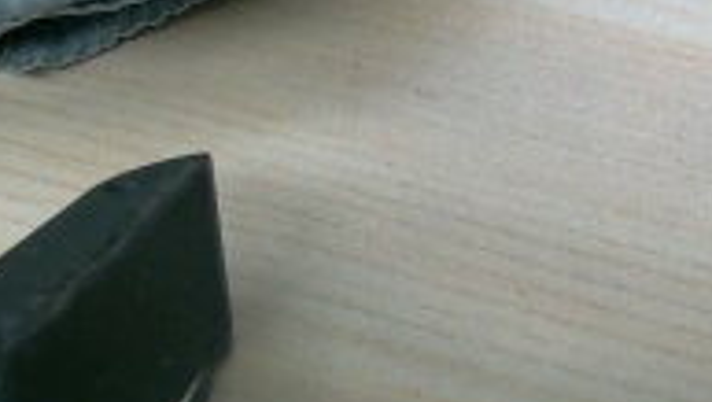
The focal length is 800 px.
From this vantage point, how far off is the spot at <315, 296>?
approximately 0.11 m
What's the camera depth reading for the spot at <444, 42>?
approximately 0.11 m
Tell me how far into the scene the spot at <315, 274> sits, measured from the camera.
approximately 0.11 m
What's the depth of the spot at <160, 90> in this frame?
approximately 0.12 m
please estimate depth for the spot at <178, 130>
approximately 0.12 m
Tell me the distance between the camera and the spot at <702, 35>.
approximately 0.11 m
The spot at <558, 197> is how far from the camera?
approximately 0.10 m
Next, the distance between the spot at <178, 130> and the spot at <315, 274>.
approximately 0.03 m
